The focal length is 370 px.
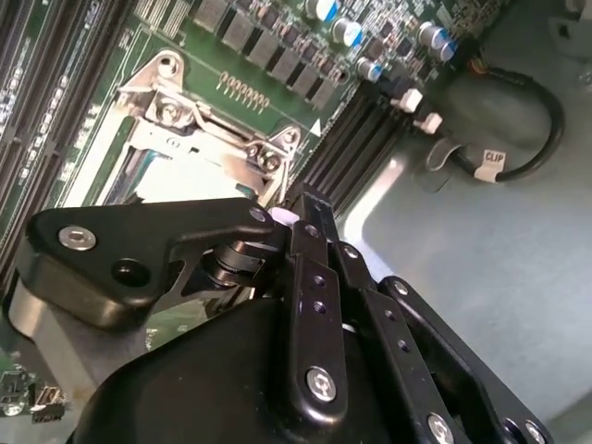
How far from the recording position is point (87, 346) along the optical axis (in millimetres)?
62

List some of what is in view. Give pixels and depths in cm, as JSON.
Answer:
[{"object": "cpu cover", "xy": [199, 126], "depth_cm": 13.0}]

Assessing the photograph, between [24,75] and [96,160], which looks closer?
[24,75]

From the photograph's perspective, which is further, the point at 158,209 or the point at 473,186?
the point at 473,186

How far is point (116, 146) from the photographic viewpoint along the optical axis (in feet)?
0.409

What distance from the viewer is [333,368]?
0.067m

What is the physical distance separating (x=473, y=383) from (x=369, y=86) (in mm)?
117

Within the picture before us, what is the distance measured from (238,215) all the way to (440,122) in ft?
0.409

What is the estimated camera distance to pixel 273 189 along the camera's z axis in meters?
0.163

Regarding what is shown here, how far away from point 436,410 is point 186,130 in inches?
4.39

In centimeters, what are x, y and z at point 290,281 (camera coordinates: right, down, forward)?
(-0.1, 1.5, 8.9)

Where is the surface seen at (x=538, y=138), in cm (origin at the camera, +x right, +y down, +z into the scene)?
(9.8, -3.3, 14.5)

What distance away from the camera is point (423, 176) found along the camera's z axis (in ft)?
0.607

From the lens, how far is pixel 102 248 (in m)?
0.069

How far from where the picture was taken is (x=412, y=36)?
0.153 metres

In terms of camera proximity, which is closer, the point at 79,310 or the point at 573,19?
the point at 79,310

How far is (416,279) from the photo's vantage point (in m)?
0.174

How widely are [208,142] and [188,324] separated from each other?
0.355 ft
